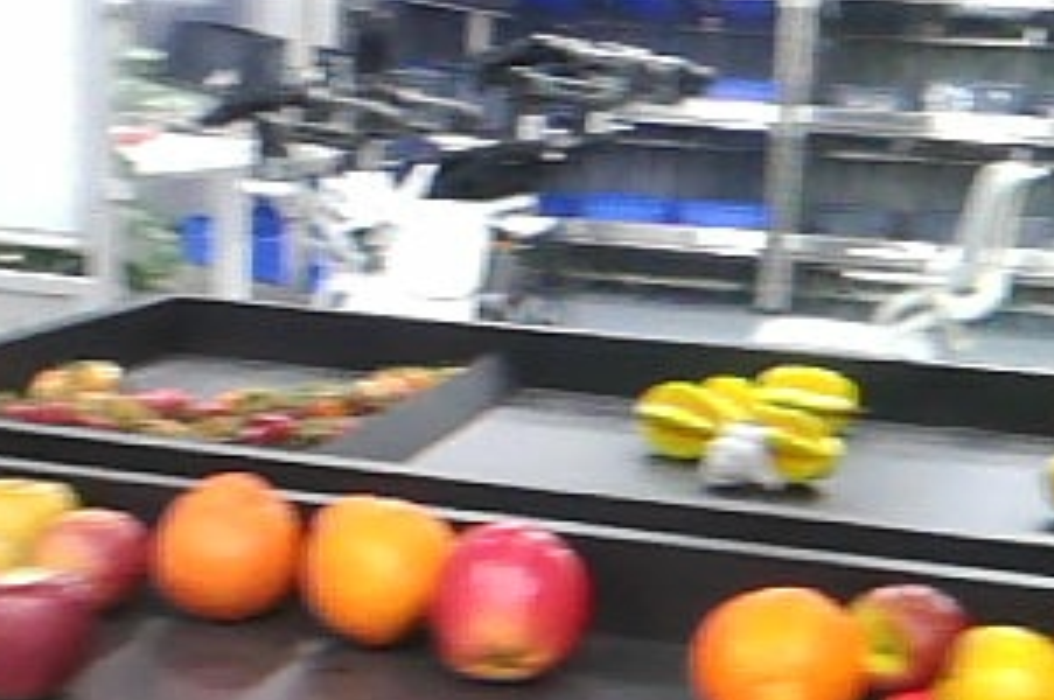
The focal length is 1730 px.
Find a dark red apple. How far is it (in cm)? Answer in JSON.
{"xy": [509, 610], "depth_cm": 101.7}
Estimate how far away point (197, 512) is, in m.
1.117
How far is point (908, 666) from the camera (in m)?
1.009
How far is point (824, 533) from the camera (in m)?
1.211
